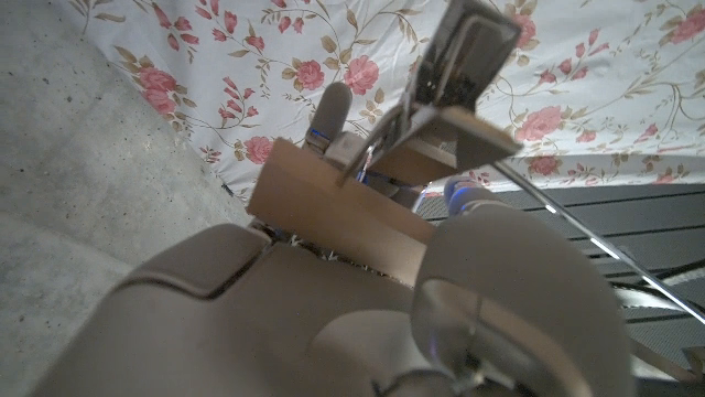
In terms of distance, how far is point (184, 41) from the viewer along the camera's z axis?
37.5 cm

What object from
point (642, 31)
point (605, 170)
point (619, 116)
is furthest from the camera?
point (605, 170)

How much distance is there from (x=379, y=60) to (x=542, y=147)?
42.7cm

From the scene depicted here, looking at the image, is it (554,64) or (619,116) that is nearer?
(554,64)

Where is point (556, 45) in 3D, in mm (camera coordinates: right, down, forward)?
(321, -239, 393)

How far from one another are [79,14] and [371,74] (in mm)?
419

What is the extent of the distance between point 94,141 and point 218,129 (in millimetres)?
219

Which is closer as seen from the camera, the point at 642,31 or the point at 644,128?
the point at 642,31

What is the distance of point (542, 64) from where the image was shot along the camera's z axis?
16.32 inches

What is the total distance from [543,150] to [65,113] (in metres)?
0.953

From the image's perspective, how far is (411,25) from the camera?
14.42 inches

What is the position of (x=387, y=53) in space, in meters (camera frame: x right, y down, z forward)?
(0.049, -0.230, 0.398)

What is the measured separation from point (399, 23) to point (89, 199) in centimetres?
60.8

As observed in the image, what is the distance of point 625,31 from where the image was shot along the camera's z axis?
0.378 metres

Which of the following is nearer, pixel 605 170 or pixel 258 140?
pixel 258 140

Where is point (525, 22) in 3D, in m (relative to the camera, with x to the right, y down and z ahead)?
(0.253, -0.254, 0.366)

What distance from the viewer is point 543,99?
0.466 m

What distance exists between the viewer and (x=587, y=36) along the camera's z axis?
383 mm

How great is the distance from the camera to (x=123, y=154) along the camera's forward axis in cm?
52.4

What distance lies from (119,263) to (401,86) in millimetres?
642

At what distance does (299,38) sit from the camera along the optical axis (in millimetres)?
377

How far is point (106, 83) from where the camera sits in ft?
1.636

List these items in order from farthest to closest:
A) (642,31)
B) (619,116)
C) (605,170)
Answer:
(605,170)
(619,116)
(642,31)
